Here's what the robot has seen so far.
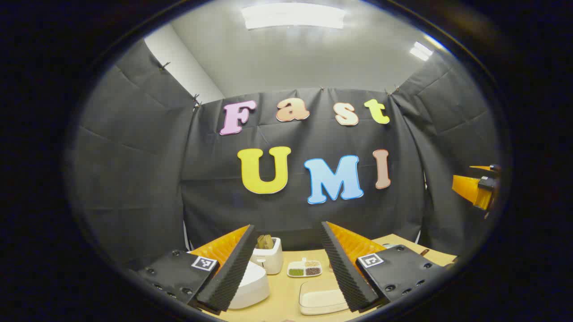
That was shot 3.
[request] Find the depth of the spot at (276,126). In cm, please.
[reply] Approximately 101.0 cm
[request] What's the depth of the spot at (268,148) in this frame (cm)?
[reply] Approximately 95.8 cm
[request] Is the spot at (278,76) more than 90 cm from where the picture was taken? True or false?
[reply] True
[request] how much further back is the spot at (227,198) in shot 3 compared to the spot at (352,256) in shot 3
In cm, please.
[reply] Approximately 81.0 cm
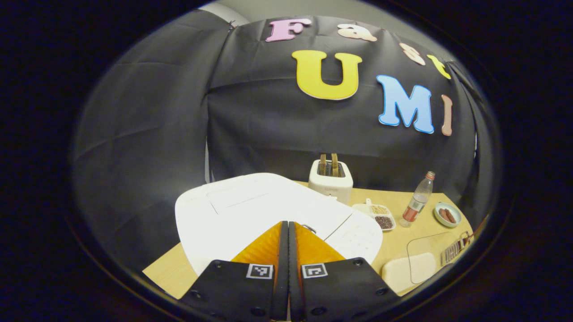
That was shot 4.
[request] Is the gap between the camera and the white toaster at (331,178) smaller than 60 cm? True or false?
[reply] True
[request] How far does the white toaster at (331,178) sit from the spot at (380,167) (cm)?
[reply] Approximately 40.0 cm
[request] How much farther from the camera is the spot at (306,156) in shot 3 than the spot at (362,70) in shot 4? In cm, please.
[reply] 42.9 cm
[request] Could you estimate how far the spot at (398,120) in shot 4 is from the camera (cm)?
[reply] Approximately 50.8 cm
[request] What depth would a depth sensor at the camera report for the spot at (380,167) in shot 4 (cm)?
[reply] Approximately 61.9 cm
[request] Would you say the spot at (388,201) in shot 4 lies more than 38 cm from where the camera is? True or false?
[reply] True
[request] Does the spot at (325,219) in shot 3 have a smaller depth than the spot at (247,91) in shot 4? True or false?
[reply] False
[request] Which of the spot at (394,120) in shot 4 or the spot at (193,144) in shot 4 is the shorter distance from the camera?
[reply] The spot at (394,120) in shot 4
